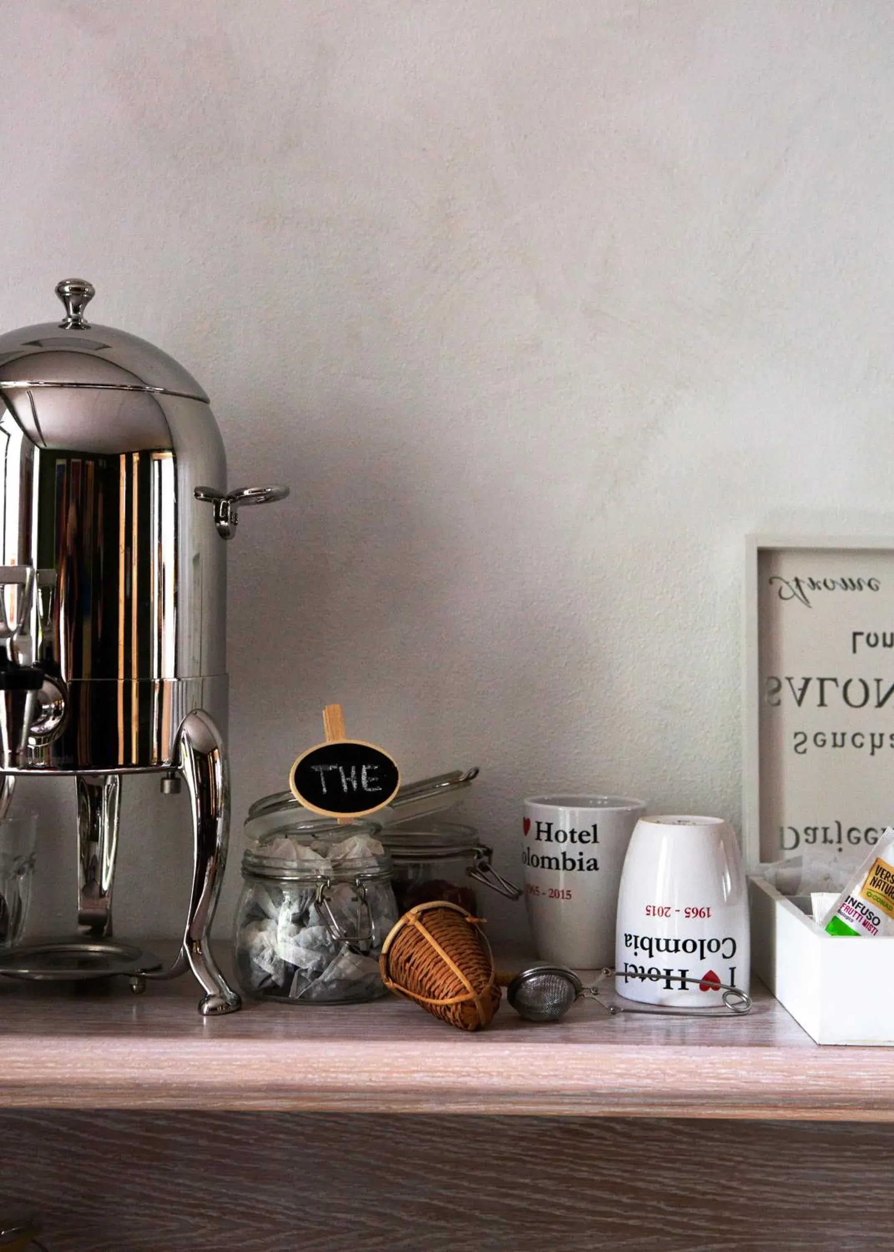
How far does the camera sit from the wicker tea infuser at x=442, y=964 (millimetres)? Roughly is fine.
Roughly 890 millimetres
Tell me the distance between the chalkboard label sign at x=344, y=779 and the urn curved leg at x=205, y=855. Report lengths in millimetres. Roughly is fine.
Roughly 86 millimetres
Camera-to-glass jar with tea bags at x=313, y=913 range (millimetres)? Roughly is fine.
Roughly 929 millimetres
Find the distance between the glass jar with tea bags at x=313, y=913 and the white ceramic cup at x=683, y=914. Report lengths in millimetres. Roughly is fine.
Roughly 194 millimetres
